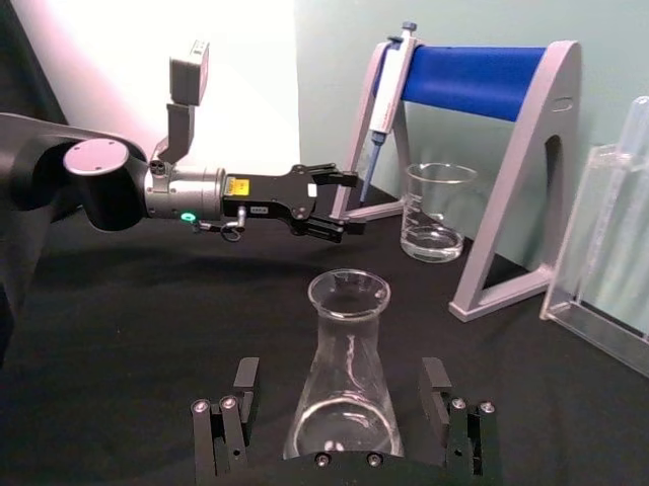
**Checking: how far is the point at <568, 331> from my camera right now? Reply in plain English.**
The point at <568, 331> is at a depth of 40.6cm.

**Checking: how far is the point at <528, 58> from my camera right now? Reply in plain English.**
The point at <528, 58> is at a depth of 36.7cm.

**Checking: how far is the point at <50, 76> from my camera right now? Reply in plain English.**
The point at <50, 76> is at a depth of 84.3cm.

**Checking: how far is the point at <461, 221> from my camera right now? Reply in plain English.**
The point at <461, 221> is at a depth of 52.5cm.

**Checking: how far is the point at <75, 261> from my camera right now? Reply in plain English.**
The point at <75, 261> is at a depth of 54.5cm.

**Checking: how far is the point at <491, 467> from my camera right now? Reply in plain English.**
The point at <491, 467> is at a depth of 11.8cm.

